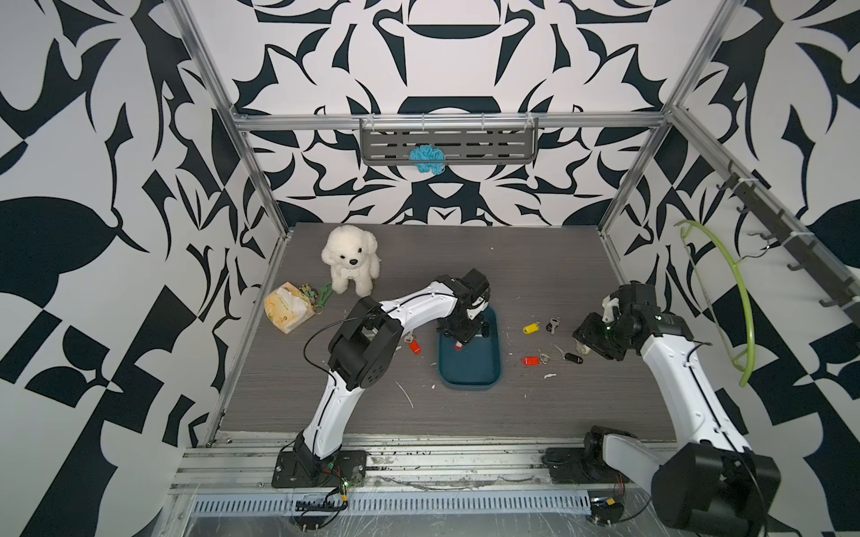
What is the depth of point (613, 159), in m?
1.058
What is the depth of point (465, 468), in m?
0.762
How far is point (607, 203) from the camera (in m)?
1.185
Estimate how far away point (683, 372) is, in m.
0.489
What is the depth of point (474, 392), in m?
0.862
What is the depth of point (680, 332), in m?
0.548
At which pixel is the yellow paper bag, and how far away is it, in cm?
(288, 306), 95.9 cm
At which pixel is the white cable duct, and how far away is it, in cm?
(488, 502), 71.7 cm
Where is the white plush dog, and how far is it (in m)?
(350, 252), 0.921 m
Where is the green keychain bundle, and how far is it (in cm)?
(317, 298), 103.3 cm
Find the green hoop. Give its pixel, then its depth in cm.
(713, 234), 75.9 cm
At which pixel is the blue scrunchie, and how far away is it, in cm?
(427, 158), 92.3 cm
